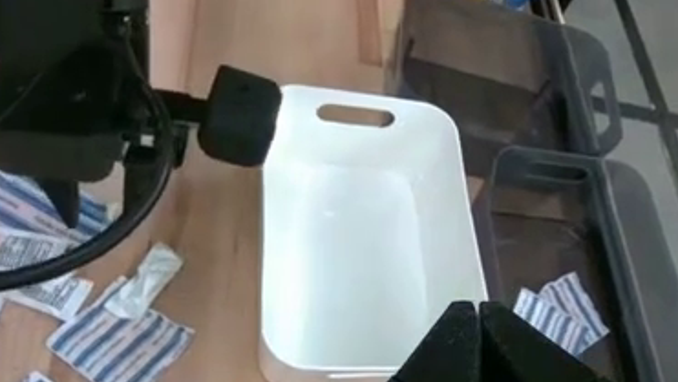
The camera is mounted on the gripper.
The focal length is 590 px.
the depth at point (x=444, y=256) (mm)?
around 419 mm
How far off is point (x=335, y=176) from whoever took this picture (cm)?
around 48.4 cm
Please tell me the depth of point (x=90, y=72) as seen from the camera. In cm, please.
around 27.3 cm
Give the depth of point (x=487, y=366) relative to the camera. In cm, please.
around 8.3 cm
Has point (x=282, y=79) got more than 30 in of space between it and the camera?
no
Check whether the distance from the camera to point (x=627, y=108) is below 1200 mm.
no
